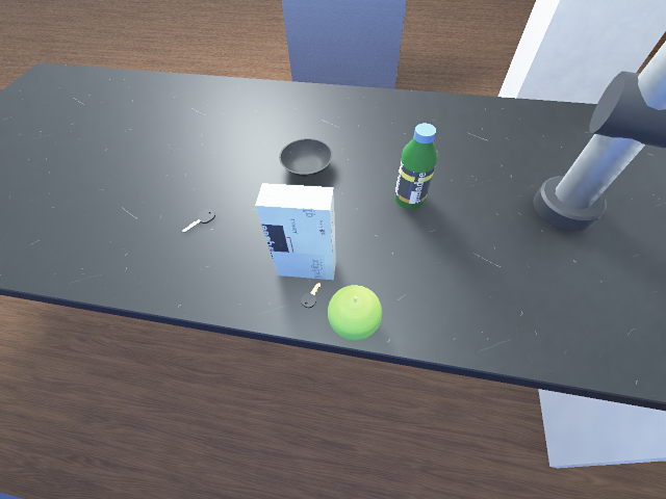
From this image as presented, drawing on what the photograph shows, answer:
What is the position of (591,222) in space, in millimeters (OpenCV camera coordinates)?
(415, -43, 545)

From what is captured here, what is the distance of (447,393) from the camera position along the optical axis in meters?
1.05

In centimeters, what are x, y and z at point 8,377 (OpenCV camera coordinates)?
(-106.2, 42.1, 111.3)

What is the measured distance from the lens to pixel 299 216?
0.40 metres

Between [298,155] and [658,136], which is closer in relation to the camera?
[658,136]

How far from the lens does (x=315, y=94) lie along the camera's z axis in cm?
81.2

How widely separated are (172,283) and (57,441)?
0.90m

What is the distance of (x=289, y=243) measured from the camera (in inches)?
17.85

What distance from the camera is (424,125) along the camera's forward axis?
0.50m

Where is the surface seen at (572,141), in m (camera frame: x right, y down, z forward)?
(0.487, -0.218, 0.689)

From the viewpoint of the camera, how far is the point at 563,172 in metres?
0.64

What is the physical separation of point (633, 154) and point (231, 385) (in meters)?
1.11

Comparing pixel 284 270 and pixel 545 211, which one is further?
pixel 545 211

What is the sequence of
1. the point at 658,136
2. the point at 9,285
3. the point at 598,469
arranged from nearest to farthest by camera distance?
the point at 658,136 → the point at 9,285 → the point at 598,469

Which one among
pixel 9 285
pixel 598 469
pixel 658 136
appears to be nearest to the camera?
pixel 658 136

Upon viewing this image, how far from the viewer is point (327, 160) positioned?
65.6 cm

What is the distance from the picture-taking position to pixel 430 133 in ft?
1.61

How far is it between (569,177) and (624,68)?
111.9 cm

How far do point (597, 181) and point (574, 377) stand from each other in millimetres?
282

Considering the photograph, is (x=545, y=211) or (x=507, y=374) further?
(x=545, y=211)

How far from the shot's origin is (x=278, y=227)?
42.6 cm

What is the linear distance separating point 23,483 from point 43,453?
0.07 metres

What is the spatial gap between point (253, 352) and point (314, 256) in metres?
0.78
